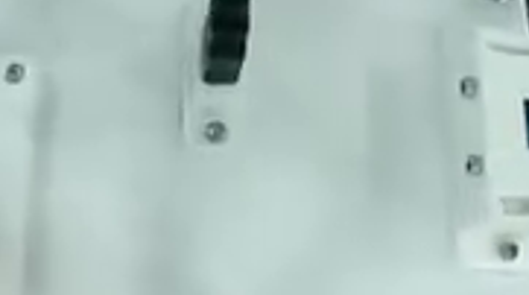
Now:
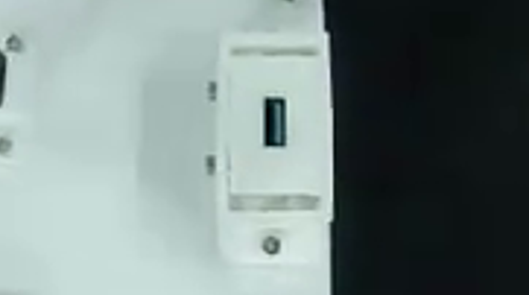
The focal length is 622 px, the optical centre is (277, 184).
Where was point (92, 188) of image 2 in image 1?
[321, 185]
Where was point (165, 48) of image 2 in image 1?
[387, 37]
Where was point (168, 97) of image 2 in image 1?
[396, 91]
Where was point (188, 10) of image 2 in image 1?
[405, 0]
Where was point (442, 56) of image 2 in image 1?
out of view
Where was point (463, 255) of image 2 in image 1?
out of view
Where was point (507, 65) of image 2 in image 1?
out of view
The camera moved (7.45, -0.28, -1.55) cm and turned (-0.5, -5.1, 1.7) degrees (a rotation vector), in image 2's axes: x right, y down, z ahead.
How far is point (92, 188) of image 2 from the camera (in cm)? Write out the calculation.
In image 1: (321, 185)
Lens distortion: too large to triangulate
Estimated depth ~ 16.4 cm
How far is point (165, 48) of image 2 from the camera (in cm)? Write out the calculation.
In image 1: (387, 37)
Lens distortion: small
Corrected for the turn = (387, 37) rotated by (0.5, 5.1, -1.7) degrees = (441, 24)
Shift in x = 441 - 165 = 276 px
Pixels from centre = 441 - 277 = 164 px
Depth = (focal length * move right - pixels from centre * move ahead) / shift = (622 * 7.45 - 164 * (-1.55)) / 276 = (4633.9 - (-254.2)) / 276 = 4888.1 / 276 = 17.7 cm
